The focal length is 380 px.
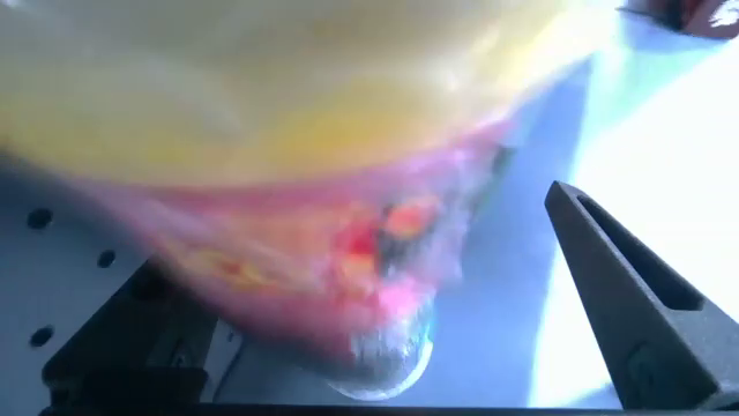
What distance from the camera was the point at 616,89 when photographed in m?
0.31

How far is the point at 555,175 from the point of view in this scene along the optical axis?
0.26 metres

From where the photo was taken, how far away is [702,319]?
7.4 cm

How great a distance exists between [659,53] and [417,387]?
361mm

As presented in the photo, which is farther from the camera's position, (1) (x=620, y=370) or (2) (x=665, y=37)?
(2) (x=665, y=37)

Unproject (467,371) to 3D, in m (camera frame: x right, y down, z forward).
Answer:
(0.050, 0.081, 0.192)

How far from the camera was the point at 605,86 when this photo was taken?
0.31 metres

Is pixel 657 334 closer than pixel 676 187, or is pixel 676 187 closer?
pixel 657 334

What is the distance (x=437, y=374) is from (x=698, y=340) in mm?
139

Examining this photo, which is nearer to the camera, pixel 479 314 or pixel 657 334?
pixel 657 334

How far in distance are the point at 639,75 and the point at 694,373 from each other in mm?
341

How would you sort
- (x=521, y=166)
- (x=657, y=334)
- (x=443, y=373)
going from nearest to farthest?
(x=657, y=334) → (x=443, y=373) → (x=521, y=166)

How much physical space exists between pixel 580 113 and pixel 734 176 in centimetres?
10.9

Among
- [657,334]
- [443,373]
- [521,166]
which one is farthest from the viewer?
[521,166]

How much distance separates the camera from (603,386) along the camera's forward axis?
18.7 cm

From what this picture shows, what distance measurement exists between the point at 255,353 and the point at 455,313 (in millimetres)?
110

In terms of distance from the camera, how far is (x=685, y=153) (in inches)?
10.74

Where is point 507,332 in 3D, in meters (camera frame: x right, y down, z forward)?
(0.075, 0.064, 0.203)

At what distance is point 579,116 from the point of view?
0.29m

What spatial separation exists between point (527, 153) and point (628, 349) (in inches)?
8.27

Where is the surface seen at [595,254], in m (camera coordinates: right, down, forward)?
(0.058, 0.011, 0.095)

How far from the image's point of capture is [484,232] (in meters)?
0.24

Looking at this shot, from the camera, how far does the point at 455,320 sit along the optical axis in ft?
0.68
